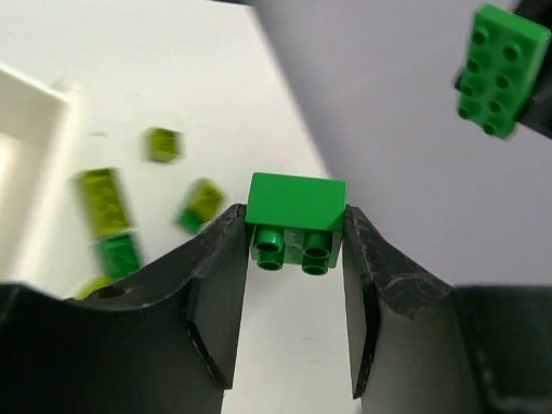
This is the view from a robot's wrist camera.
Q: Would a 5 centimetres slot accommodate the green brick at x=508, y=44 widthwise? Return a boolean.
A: true
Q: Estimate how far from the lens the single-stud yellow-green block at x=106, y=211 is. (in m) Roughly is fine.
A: 0.40 metres
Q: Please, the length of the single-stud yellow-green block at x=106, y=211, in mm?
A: 63 millimetres
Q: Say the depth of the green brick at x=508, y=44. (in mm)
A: 177 millimetres
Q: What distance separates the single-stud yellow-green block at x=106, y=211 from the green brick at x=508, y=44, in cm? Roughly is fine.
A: 36 centimetres
